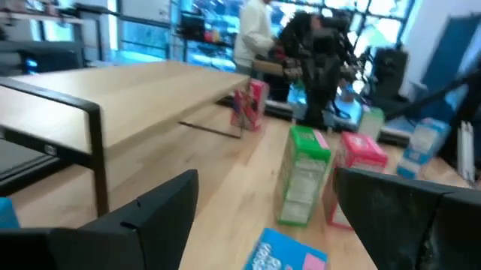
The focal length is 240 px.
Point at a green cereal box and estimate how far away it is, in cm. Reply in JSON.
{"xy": [306, 157], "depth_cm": 30.4}
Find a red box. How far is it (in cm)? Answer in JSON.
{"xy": [249, 100], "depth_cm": 60.7}
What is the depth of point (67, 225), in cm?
29.6
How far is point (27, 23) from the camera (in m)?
3.18
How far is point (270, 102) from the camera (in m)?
0.89
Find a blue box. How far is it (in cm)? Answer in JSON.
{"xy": [431, 130], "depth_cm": 48.6}
